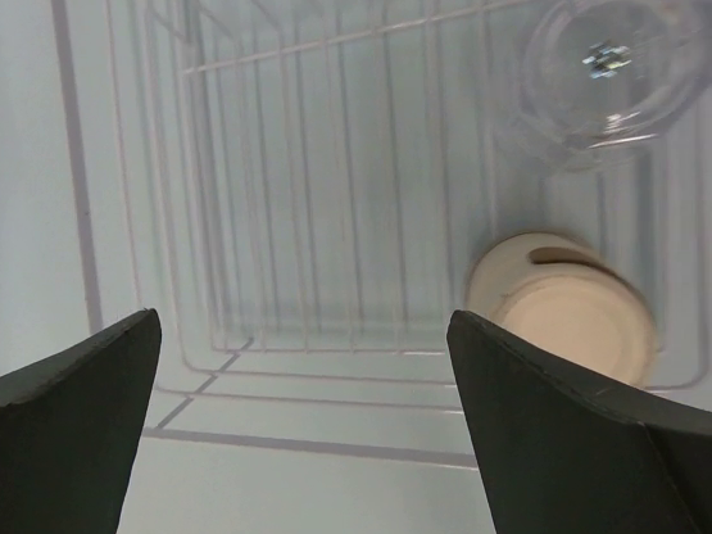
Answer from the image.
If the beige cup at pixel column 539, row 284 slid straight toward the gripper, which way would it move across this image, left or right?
left
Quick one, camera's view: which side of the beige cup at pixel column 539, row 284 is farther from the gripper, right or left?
right
